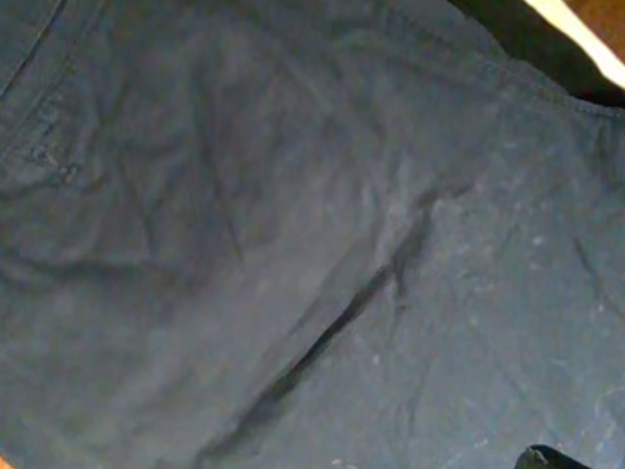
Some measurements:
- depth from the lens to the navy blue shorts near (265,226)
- around 25 cm
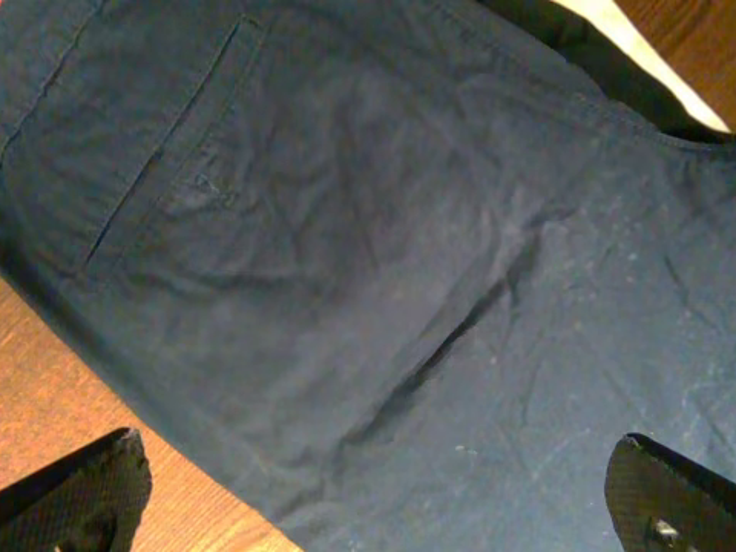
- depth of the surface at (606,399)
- around 28 cm
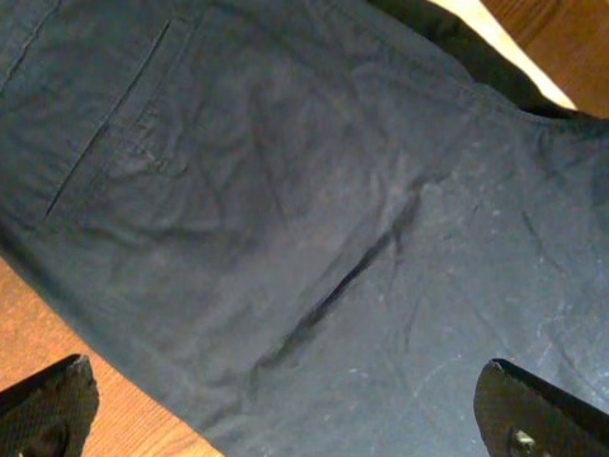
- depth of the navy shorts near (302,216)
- around 26 cm
